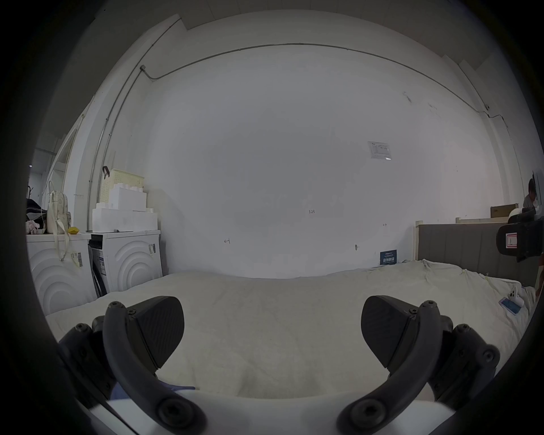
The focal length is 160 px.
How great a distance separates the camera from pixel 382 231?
107.2cm

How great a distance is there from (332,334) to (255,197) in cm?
98.3

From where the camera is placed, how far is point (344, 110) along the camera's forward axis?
3.705ft

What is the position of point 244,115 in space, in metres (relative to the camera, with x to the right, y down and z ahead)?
(-0.239, -0.890, 1.201)

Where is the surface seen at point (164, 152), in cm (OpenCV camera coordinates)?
(-107.4, -65.5, 127.7)

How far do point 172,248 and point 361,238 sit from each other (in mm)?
1562

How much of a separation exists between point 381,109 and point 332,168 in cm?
93.0

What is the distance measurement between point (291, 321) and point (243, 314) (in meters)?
0.197

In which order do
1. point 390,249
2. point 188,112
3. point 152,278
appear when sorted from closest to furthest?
point 152,278 < point 390,249 < point 188,112

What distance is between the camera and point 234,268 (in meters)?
1.162

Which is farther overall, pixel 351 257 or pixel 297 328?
pixel 351 257

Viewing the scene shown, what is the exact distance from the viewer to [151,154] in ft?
4.247

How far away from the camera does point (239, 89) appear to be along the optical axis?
122.1 cm

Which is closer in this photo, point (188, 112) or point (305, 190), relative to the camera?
point (305, 190)

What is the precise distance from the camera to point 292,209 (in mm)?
1142

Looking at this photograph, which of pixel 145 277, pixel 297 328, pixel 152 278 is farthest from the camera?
pixel 152 278

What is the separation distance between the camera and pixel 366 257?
1.076 meters

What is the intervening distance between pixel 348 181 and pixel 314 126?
0.522m

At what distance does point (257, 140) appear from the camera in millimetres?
1183

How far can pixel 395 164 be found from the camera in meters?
1.075

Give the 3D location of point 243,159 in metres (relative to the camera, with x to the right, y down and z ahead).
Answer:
(-0.224, -0.461, 1.188)

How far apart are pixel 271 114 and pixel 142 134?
1.549 m

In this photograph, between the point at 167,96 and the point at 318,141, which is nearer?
the point at 318,141
